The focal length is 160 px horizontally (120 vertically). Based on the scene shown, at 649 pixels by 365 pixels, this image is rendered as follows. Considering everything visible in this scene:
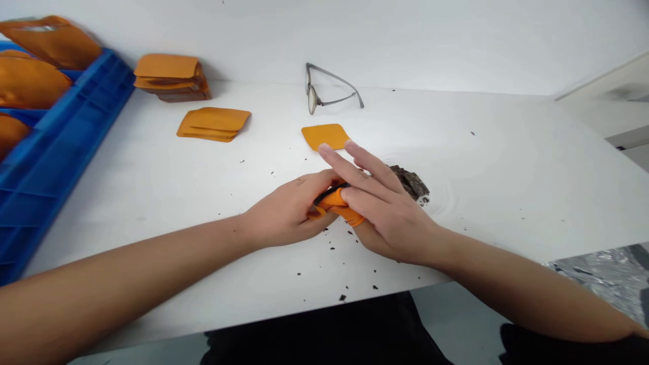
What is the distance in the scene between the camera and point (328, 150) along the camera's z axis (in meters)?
0.131

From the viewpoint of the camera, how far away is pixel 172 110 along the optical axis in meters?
0.261

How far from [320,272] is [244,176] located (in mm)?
190

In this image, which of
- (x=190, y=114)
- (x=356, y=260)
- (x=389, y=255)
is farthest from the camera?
(x=190, y=114)

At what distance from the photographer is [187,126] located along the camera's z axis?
242 millimetres

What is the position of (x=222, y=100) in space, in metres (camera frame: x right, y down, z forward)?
(-0.181, -0.191, 0.281)

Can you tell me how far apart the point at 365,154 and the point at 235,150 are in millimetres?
204

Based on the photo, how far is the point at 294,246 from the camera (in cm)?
19.1

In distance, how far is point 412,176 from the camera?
248mm

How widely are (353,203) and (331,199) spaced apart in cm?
2.1

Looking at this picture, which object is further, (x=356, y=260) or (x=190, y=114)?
(x=190, y=114)

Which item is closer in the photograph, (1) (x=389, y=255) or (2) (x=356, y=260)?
(1) (x=389, y=255)

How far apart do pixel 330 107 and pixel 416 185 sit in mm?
256

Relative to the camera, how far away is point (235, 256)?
150mm

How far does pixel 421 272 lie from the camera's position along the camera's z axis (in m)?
0.195

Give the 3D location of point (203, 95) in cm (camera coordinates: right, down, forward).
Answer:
(-20.6, -19.5, 27.0)

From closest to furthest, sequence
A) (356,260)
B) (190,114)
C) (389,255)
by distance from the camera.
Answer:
(389,255) < (356,260) < (190,114)

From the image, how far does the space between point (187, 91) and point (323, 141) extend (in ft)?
0.781

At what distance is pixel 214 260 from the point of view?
5.59 inches

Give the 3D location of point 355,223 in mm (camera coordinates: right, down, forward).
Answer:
(29, 50, 141)

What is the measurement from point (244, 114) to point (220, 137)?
70 millimetres

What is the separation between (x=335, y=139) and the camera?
0.914ft
